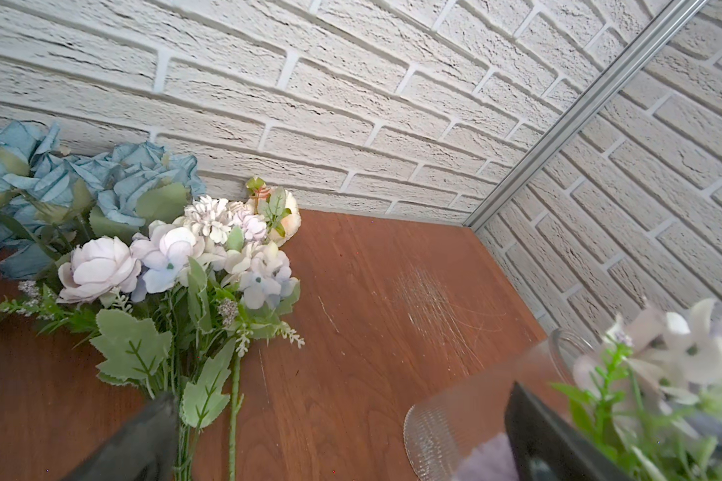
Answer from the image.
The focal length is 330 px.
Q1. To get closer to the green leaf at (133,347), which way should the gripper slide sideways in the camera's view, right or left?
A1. left

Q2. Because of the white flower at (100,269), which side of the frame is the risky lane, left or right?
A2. left

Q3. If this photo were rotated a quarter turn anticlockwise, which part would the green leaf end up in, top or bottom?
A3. bottom

